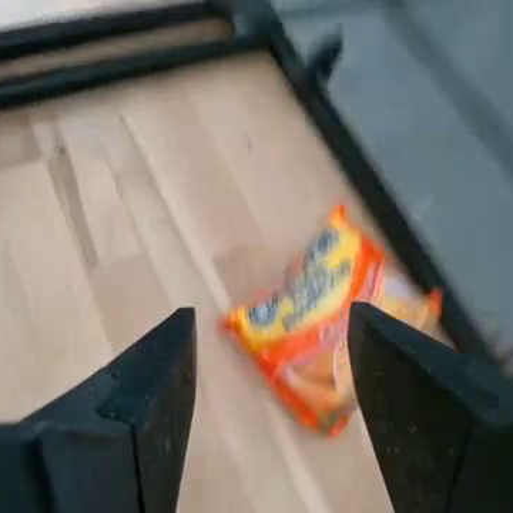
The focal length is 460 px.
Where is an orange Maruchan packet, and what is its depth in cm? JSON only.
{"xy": [289, 328], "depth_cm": 31.4}
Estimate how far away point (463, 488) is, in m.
0.063
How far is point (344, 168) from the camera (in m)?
0.425
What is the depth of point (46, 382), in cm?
30.9
